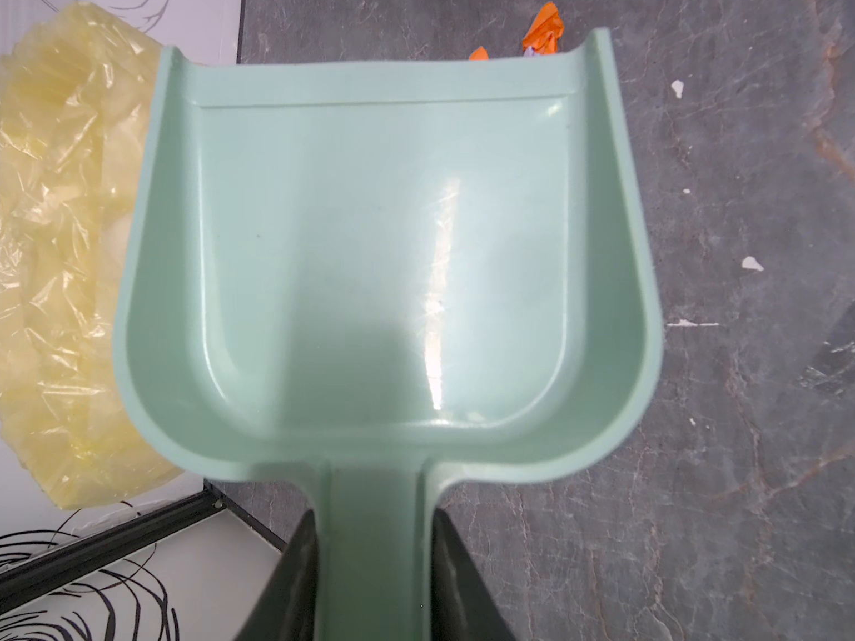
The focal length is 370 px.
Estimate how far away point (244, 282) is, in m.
0.125
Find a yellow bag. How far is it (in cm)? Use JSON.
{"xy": [81, 45], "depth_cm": 14.7}
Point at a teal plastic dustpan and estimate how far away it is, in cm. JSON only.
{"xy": [389, 322], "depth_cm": 12.0}
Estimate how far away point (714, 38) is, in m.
0.236
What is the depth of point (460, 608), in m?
0.063
